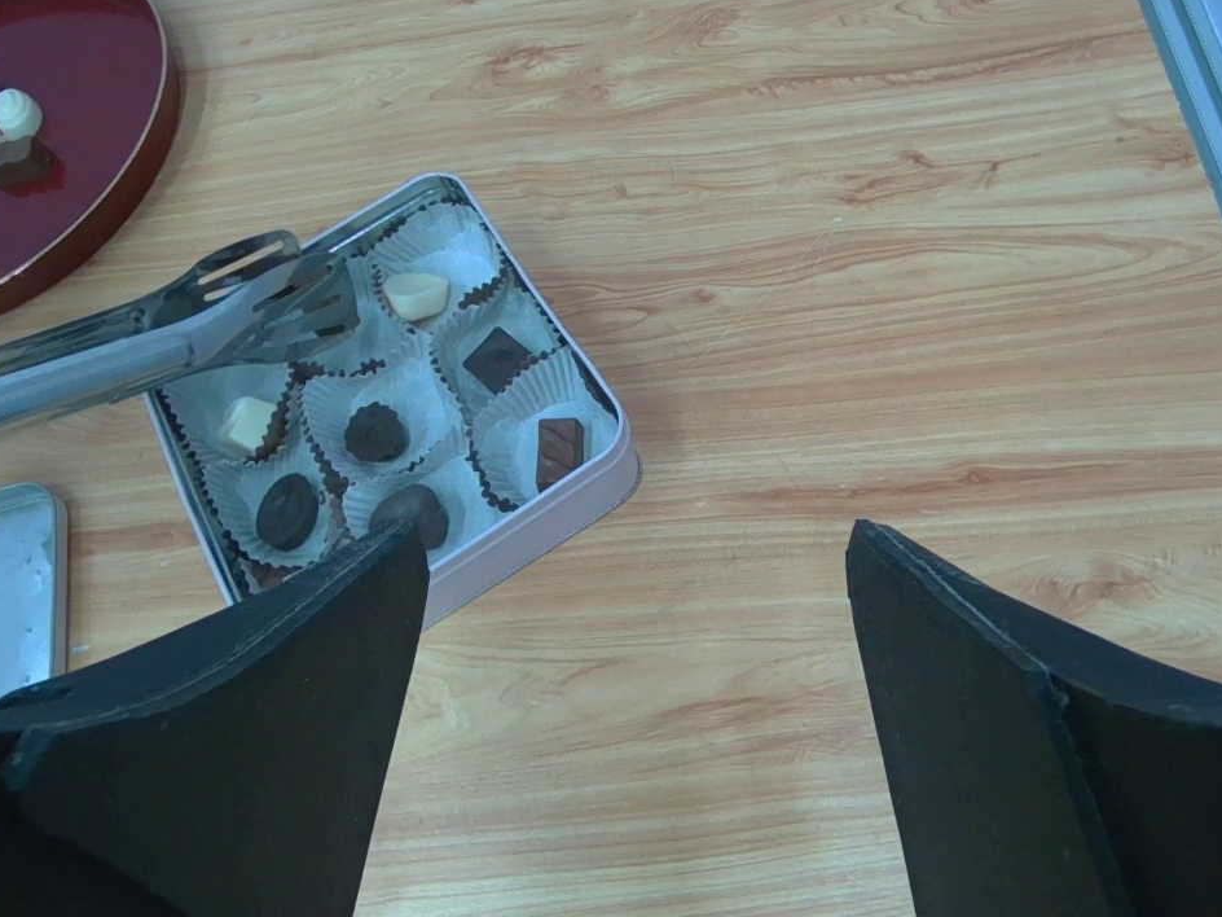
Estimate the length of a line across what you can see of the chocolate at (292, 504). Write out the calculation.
Actual size: about 3.5 cm
Endpoints: (272, 545), (306, 478)
Apparent size = sqrt((306 - 272)^2 + (545 - 478)^2) = 75 px
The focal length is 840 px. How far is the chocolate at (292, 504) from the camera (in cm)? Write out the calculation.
Depth = focal length * actual size / apparent size = 840 * 3.5 / 75 = 39.2 cm
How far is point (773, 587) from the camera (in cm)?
37.4
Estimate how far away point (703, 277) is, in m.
0.44
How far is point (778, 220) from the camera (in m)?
0.45
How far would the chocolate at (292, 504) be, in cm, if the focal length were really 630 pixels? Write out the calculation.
Depth = focal length * actual size / apparent size = 630 * 3.5 / 75 = 29.4 cm
